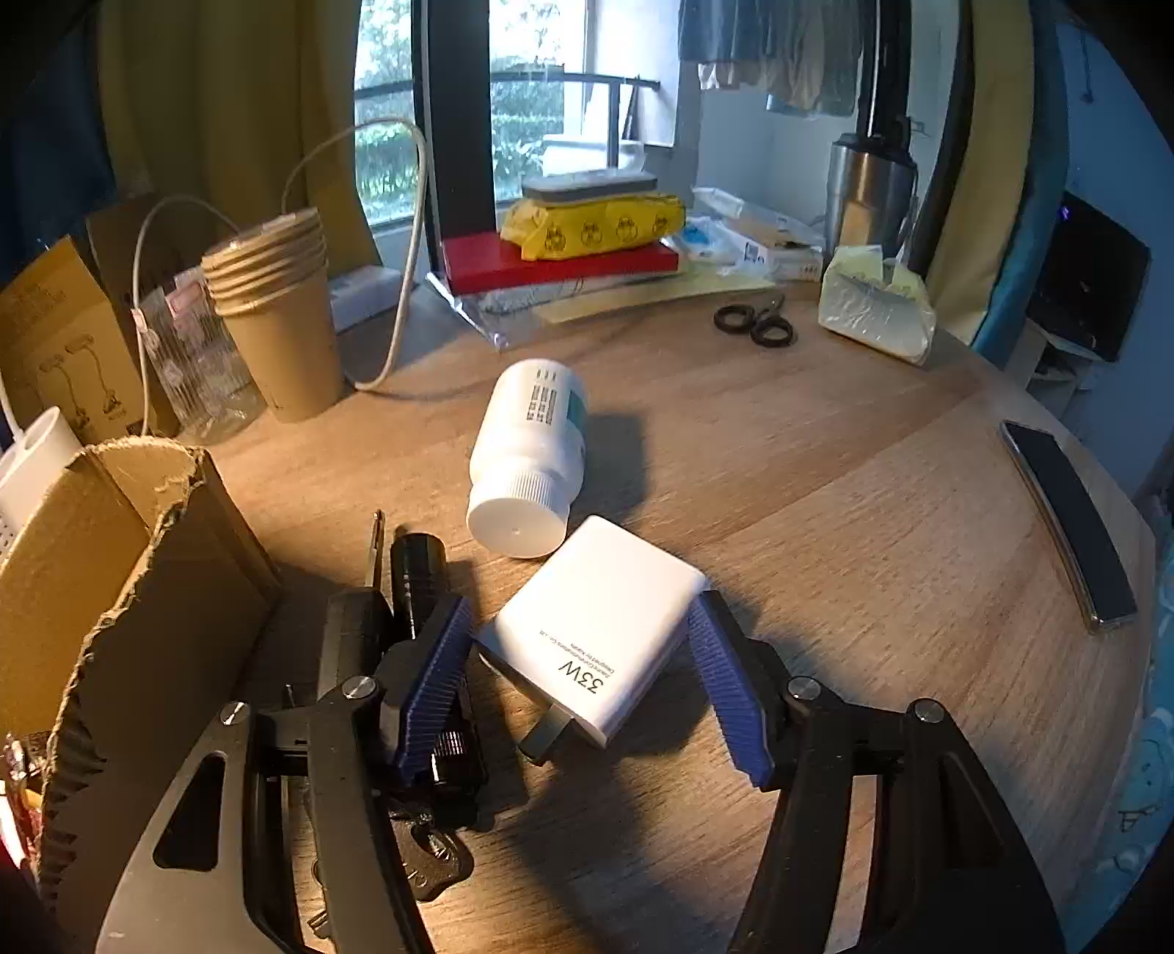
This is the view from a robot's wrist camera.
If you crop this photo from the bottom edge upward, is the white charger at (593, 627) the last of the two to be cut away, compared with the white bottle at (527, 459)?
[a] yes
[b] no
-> b
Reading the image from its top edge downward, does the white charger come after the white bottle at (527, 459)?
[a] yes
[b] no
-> a
